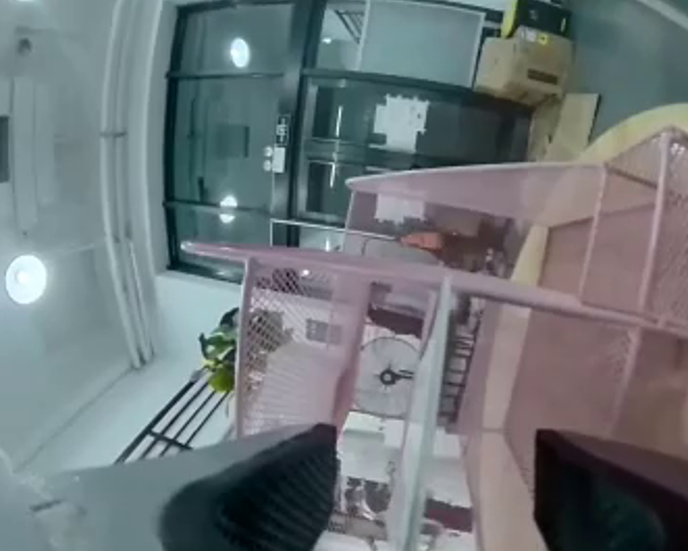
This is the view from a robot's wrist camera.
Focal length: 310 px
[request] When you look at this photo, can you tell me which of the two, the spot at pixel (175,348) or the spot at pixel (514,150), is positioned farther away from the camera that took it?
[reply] spot at pixel (175,348)
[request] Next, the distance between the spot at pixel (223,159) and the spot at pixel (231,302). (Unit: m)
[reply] 1.78
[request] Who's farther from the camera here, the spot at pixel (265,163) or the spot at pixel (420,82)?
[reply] spot at pixel (265,163)
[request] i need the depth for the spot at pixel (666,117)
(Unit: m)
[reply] 0.15
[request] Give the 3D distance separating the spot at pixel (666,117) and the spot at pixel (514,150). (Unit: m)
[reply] 3.22
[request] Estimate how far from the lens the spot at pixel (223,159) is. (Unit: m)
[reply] 3.87
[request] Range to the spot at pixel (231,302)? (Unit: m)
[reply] 4.08
